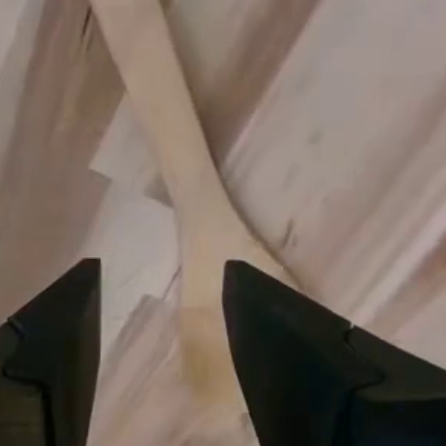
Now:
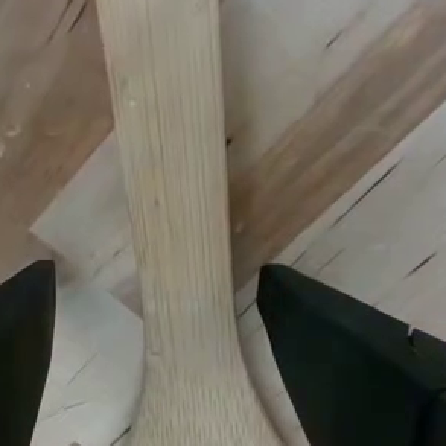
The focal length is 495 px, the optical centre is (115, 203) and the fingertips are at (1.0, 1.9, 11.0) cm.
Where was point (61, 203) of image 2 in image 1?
[104, 147]
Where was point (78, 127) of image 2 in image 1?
[103, 100]
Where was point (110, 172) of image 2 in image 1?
[128, 117]
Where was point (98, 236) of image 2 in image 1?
[128, 163]
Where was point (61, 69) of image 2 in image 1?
[86, 73]
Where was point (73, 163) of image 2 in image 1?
[105, 122]
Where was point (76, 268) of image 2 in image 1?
[120, 185]
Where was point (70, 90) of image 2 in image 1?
[93, 83]
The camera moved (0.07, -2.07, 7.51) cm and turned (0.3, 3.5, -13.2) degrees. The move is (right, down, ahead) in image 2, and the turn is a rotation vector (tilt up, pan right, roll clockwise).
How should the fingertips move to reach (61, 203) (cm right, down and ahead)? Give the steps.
In image 1: (104, 147)
Lens distortion: small
Corrected for the turn = (104, 147) rotated by (-0.3, -3.5, 13.2) degrees = (87, 145)
Shift in y = 145 - 203 = -58 px
Pixels from centre = 145 - 203 = -58 px
Depth = (focal length * move down - pixels from centre * move ahead) / shift = (495 * (-2.07) - (-58) * 7.51) / (-58) = (-1024.65 - (-435.58)) / (-58) = -589.07 / (-58) = 10.2 cm
Right of the camera = (x - centre x) * depth / focal length = (61 - 115) * 10.2 / 495 = -1.1 cm
Down from the camera = (y - centre y) * depth / focal length = (203 - 203) * 10.2 / 495 = 0.0 cm
Offset = (right, down, depth) - fingertips = (-1.1, 0.0, 10.2) - (1.0, 1.9, 11.0) = (-2.1, -1.9, -0.8) cm
Between the fingers? no
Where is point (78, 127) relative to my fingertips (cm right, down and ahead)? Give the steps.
In image 1: (103, 100)
Lens distortion: small
Corrected for the turn = (103, 100) rotated by (-0.3, -3.5, 13.2) degrees = (97, 99)
Shift in y = 99 - 127 = -28 px
Pixels from centre = 99 - 203 = -104 px
Depth = (focal length * move down - pixels from centre * move ahead) / shift = (495 * (-2.07) - (-104) * 7.51) / (-28) = (-1024.65 - (-781.04)) / (-28) = -243.61 / (-28) = 8.7 cm
Right of the camera = (x - centre x) * depth / focal length = (78 - 115) * 8.7 / 495 = -0.7 cm
Down from the camera = (y - centre y) * depth / focal length = (127 - 203) * 8.7 / 495 = -1.3 cm
Offset = (right, down, depth) - fingertips = (-0.7, -1.3, 8.7) - (1.0, 1.9, 11.0) = (-1.7, -3.2, -2.3) cm
Between the fingers? no
